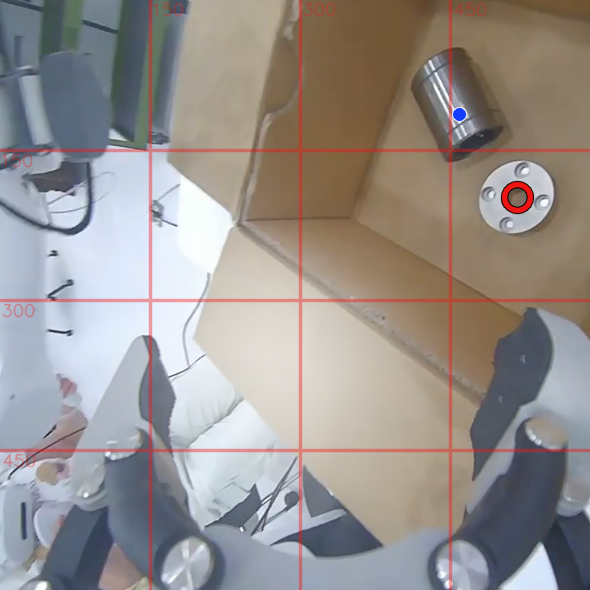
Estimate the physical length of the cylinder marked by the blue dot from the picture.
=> 83 mm
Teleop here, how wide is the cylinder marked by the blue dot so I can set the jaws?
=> 51 mm
